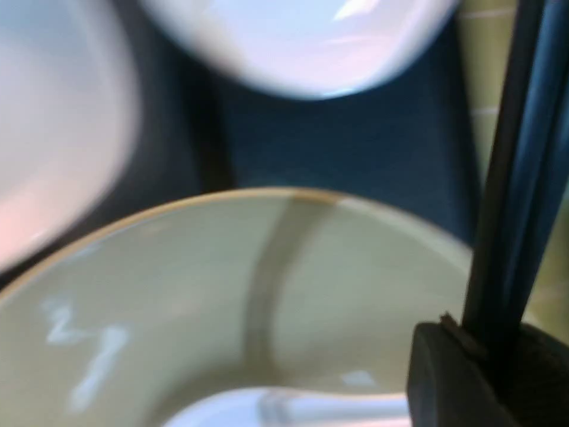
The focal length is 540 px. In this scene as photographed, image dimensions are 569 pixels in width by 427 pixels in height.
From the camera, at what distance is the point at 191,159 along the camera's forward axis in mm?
245

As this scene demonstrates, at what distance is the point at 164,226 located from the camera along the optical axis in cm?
17.3

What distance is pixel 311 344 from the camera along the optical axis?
0.208m

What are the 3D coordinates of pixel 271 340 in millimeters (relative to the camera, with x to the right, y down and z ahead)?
(-5, 50, 211)

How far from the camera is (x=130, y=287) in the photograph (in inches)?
7.40

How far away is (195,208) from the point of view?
171 mm

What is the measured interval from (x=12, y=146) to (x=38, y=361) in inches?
3.73

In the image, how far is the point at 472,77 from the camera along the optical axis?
274 millimetres

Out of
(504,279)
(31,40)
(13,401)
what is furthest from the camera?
(31,40)

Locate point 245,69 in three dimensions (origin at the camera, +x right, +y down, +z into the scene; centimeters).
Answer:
(-1.8, -6.4, 24.2)

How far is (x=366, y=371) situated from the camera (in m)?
0.204

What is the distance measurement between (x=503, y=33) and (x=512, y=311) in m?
0.226

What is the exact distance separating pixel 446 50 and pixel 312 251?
14.3cm

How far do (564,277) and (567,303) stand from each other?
0.014m

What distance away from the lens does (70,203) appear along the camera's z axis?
0.228 metres

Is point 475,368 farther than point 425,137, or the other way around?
point 425,137

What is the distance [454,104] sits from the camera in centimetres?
27.1

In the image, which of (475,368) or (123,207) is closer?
(475,368)

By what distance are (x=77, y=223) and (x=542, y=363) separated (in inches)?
7.64

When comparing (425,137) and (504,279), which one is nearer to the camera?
(504,279)

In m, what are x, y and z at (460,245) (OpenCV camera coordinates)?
(0.087, 0.016, 0.266)

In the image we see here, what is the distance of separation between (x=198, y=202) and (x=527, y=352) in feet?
0.345

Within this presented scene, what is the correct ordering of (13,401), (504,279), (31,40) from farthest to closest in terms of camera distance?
1. (31,40)
2. (13,401)
3. (504,279)
